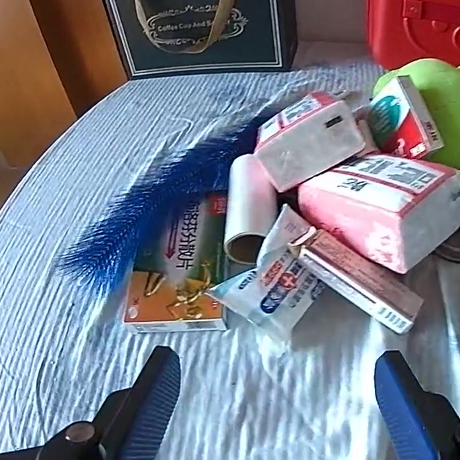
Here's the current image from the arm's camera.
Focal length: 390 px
[request] A crop window starts centred on the image; to move it farther from the pink tissue pack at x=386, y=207, should it slide left or right? Answer in JSON.
[reply] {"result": "left"}
[request] Which half of the photo, right or left, would you crop off to keep the pink tissue pack? Answer in JSON.
[reply] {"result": "left"}
